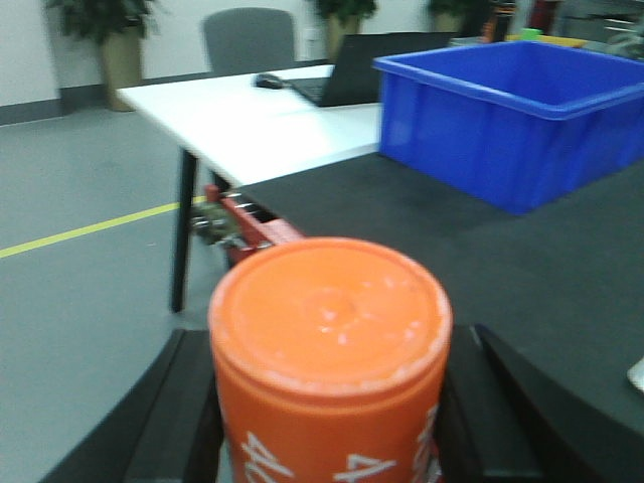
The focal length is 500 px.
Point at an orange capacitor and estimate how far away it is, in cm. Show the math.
Location: (330, 353)
Endpoints: (213, 360), (447, 360)
Apparent span = 447 - 213 = 234 px
True span ≈ 4.1 cm
Depth = focal length · true span / apparent span = 500 · 4.1 / 234 = 8.8 cm
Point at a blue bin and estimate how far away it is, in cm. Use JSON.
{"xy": [503, 112], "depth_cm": 74.0}
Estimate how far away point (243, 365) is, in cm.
8.3
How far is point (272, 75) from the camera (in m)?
1.471
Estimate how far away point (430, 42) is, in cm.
132.5
